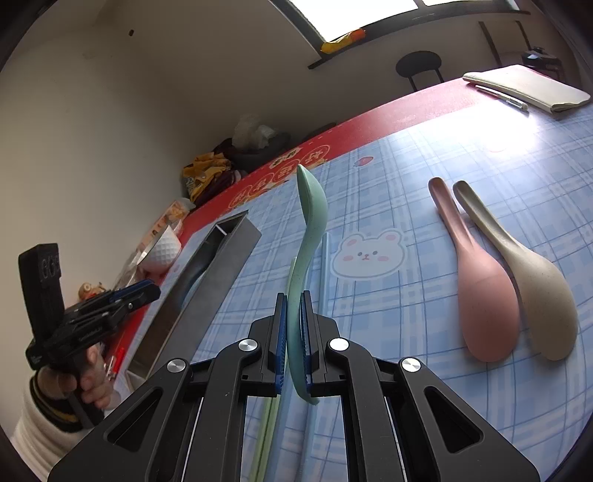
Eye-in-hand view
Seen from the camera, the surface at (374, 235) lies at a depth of 190 mm.
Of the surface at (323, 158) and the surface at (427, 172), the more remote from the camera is the surface at (323, 158).
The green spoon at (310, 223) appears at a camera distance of 127 mm.
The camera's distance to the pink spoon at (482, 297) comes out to 85 mm.
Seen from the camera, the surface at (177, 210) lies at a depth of 861 mm.
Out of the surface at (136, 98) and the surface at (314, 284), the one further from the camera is the surface at (136, 98).
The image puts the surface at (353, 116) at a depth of 1051 mm.
